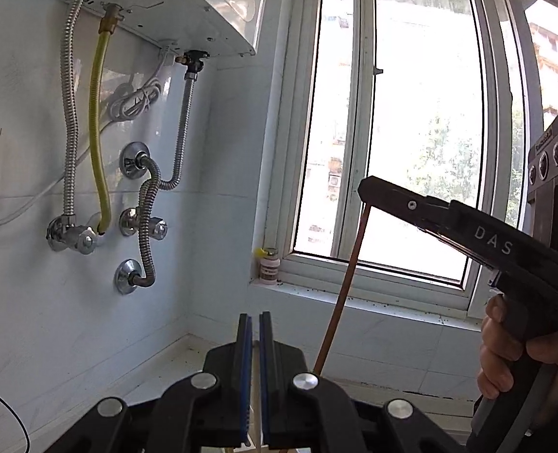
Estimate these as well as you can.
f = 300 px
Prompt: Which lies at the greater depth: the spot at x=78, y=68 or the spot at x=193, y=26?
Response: the spot at x=193, y=26

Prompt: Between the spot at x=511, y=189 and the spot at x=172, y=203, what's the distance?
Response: 74.7 centimeters

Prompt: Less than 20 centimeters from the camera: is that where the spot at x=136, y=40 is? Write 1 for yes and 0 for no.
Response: 0

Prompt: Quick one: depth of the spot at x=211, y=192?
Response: 66.2 centimeters

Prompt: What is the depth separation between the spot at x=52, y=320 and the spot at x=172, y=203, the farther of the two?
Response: 25.6 centimeters

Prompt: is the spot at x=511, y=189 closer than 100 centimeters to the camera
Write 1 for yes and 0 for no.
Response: 1

